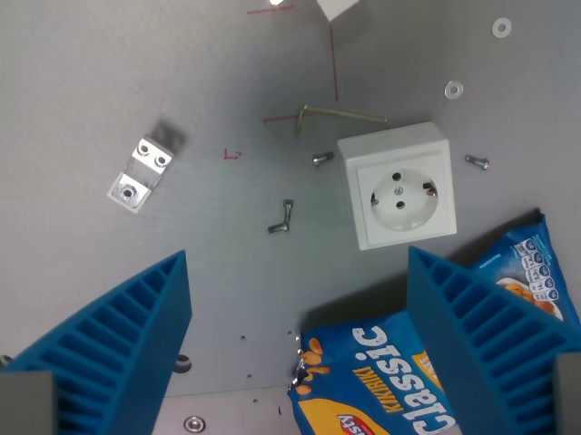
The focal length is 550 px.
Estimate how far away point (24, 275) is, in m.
0.43
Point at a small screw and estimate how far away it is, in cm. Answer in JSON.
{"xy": [481, 162], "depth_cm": 40.2}
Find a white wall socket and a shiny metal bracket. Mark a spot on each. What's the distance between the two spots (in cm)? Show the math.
White wall socket: pixel (396, 169), depth ~ 34.8 cm
Shiny metal bracket: pixel (150, 159), depth ~ 36.5 cm
Gap in the image plane ~ 16.0 cm
Depth gap = 36.5 - 34.8 = 1.7 cm
Distance = sqrt(gap in the image plane**2 + depth gap**2) = sqrt(16.0**2 + 1.7**2) = 16.1 cm
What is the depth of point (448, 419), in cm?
44.0
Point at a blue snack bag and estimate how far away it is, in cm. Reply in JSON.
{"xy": [369, 384], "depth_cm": 43.1}
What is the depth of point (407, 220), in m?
0.37
